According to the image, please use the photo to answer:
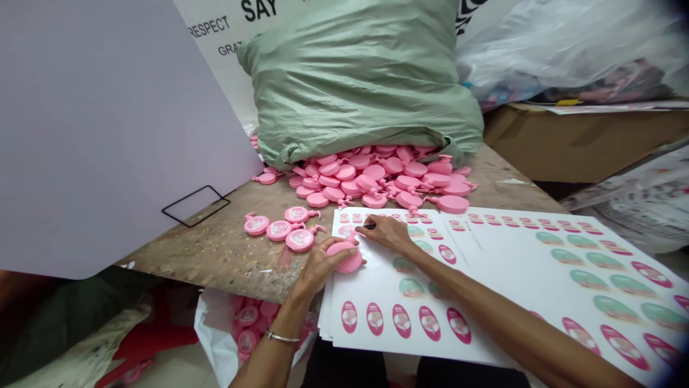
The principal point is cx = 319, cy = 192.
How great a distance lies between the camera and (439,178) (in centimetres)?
47.1

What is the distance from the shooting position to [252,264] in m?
0.38

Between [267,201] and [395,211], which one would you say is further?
[267,201]

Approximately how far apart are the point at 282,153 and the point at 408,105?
40.2 cm

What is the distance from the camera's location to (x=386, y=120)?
0.49 meters

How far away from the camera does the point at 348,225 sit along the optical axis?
0.42 m

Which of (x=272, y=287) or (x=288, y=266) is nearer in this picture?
(x=272, y=287)

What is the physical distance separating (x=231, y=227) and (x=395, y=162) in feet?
1.79

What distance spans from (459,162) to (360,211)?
364 millimetres

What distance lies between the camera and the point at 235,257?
0.40 meters

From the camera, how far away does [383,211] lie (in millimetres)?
453

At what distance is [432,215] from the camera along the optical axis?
16.66 inches

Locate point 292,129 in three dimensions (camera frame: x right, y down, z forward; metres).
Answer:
(-0.088, -0.269, 0.538)

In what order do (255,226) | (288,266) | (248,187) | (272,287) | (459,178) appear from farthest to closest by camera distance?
1. (248,187)
2. (459,178)
3. (255,226)
4. (288,266)
5. (272,287)

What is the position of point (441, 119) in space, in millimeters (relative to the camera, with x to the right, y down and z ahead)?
(339, -273, 467)

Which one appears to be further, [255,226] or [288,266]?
[255,226]

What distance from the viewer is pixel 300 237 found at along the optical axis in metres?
0.39

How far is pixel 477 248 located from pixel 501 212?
6.62 inches

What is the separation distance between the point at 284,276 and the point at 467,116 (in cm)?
71.1

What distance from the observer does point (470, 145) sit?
49.6cm

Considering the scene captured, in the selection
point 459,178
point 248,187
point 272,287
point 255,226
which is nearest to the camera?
point 272,287

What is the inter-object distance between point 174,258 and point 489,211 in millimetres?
799

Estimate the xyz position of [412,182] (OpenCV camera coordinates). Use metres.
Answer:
(0.266, -0.040, 0.482)
